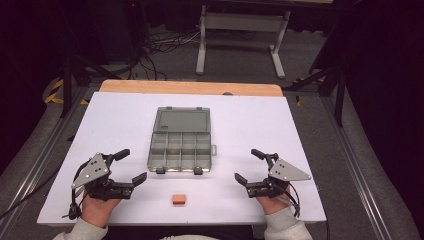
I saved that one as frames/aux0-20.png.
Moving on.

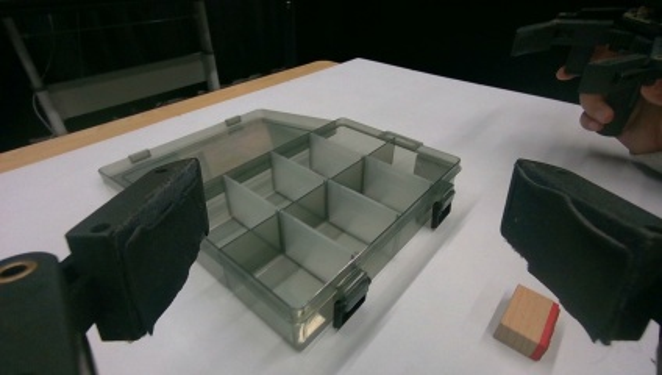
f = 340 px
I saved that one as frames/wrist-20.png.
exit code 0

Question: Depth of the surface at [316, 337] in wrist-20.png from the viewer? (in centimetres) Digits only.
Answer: 19.3

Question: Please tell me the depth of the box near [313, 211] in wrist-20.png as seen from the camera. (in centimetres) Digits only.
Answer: 25.7

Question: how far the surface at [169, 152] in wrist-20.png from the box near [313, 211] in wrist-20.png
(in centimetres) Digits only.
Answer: 20.0

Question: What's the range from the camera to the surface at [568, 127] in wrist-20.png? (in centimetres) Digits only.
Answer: 44.5

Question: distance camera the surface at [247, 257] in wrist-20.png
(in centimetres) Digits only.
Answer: 21.7

